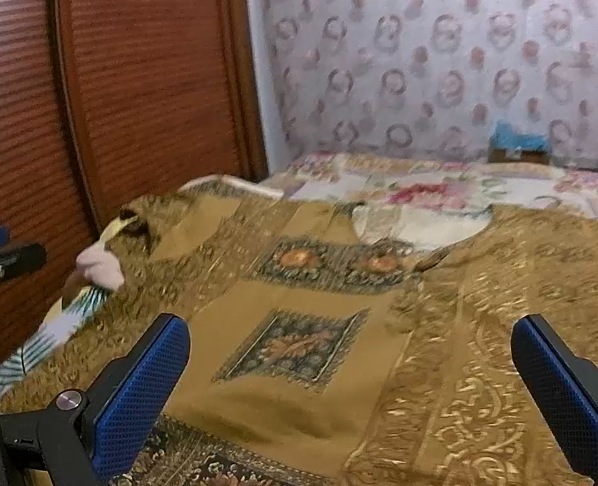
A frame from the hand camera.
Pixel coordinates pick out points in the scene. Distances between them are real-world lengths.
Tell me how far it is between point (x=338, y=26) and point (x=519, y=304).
7.0 ft

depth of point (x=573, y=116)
5.2 ft

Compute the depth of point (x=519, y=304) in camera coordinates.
1.0 ft

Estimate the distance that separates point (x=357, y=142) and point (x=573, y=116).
4.2 ft

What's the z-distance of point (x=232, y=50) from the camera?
4.4 ft

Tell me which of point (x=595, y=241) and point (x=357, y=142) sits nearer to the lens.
Point (x=595, y=241)

